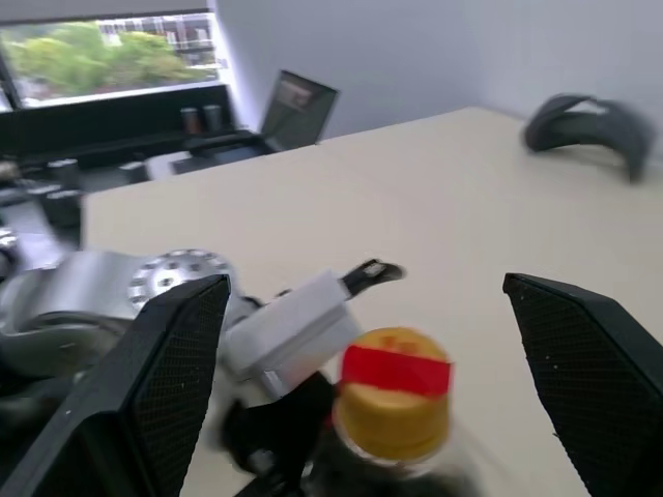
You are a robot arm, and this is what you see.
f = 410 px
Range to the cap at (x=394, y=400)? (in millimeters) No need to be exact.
The depth is 97 millimetres.
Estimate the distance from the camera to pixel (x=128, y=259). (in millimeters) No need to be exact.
Maybe 222 millimetres.
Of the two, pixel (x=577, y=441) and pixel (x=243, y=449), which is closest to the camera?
Pixel (x=577, y=441) sits closer.
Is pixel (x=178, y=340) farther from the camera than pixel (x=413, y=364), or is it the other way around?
Pixel (x=413, y=364) is more distant.
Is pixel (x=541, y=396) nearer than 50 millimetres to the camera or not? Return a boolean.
false
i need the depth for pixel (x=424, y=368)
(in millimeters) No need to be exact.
That's 100 millimetres.
